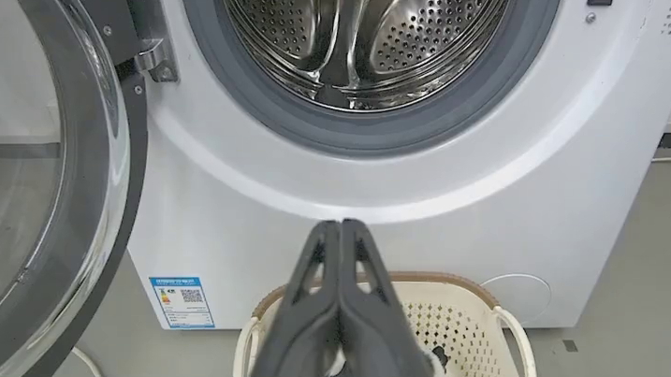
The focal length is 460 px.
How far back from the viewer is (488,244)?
0.546 meters

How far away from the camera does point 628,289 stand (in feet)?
2.394

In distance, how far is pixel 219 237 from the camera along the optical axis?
21.95 inches

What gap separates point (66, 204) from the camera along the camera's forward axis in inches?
13.79

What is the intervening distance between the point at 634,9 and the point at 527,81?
10.8 cm

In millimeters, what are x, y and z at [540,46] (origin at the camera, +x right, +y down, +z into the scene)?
(193, -134, 428)

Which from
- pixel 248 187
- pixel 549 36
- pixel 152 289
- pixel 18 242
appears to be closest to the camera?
pixel 18 242

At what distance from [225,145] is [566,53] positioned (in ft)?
1.176

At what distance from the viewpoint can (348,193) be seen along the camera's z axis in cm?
53.3

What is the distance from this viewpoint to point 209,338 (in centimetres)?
69.3

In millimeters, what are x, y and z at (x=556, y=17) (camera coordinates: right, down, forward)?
(202, -157, 415)

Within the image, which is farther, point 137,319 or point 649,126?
point 137,319

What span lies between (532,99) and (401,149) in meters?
0.141

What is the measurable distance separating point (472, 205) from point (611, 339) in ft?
1.183

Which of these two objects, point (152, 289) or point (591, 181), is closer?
point (591, 181)

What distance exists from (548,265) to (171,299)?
0.503 metres

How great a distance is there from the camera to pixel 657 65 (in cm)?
41.1

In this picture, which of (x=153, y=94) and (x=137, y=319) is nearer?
(x=153, y=94)

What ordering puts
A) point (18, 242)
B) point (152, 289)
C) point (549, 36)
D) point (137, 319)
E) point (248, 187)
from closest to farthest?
point (18, 242)
point (549, 36)
point (248, 187)
point (152, 289)
point (137, 319)

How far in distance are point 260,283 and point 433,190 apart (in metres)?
0.258

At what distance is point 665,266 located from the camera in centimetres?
76.5

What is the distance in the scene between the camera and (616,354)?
2.079ft

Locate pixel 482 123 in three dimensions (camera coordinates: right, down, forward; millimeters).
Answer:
(153, -68, 477)
